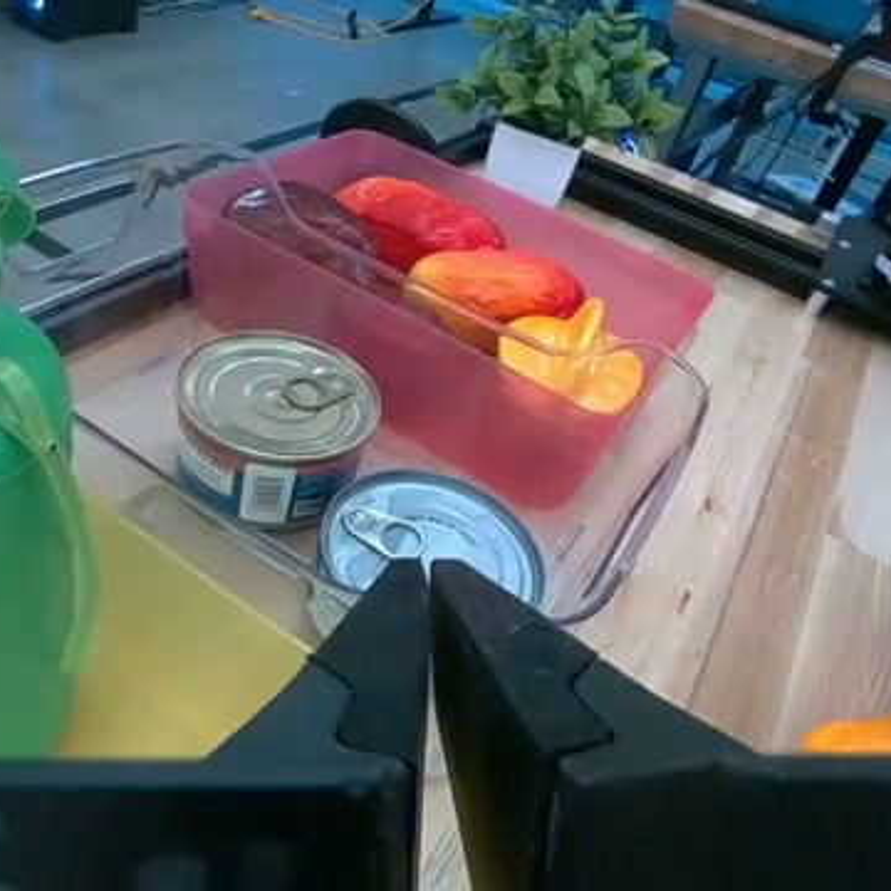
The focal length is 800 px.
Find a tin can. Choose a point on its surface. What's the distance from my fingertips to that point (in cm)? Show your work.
Where the fingertips would meet: pixel (435, 593), depth ≈ 11.0 cm
Tin can: pixel (275, 397), depth ≈ 34.0 cm
Ahead = object depth - fingertip depth = 34.0 - 11.0 = 23.0 cm
Right of the fingertips ≈ -4.6 cm
Down from the fingertips ≈ -4.3 cm
Total distance = √(ahead² + right² + down²) = √(23.0² + (-4.6)² + (-4.3)²) = 23.8 cm
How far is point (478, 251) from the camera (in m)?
0.462
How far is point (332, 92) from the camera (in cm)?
355.0
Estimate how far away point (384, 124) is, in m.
0.636
